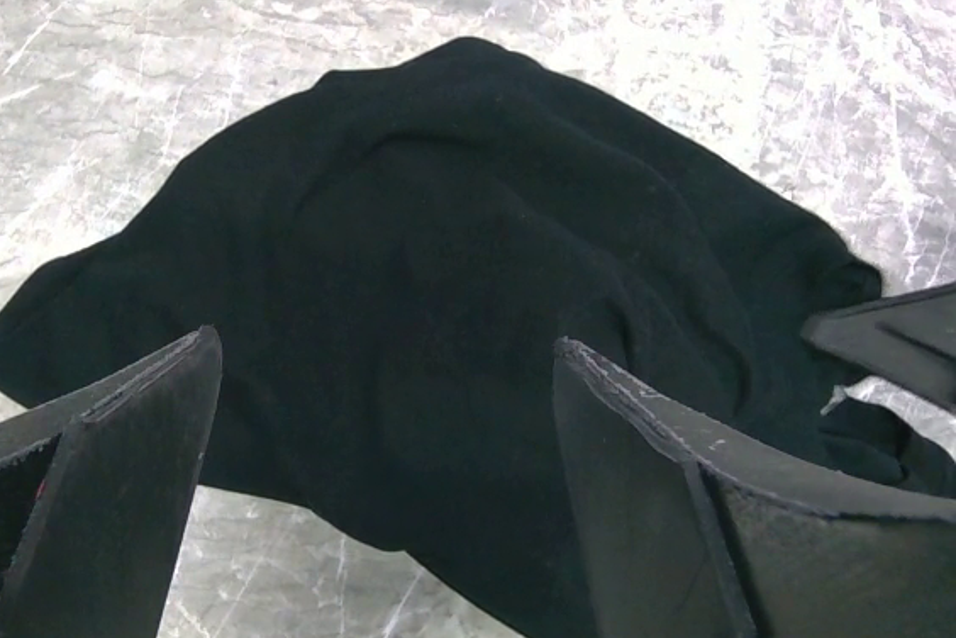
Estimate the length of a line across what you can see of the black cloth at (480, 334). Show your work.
Physical span ≈ 24.6 cm
Opposite edges: (382, 546), (594, 89)
Apparent span = sqrt((594 - 382)^2 + (546 - 89)^2) = 504 px
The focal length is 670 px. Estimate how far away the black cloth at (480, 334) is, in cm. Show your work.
Depth = focal length * physical span / apparent span = 670 * 24.6 / 504 = 32.7 cm
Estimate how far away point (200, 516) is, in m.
0.28
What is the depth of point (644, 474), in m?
0.09
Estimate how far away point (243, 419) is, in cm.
27.5
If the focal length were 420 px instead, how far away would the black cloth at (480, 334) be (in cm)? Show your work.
Depth = focal length * physical span / apparent span = 420 * 24.6 / 504 = 20.5 cm
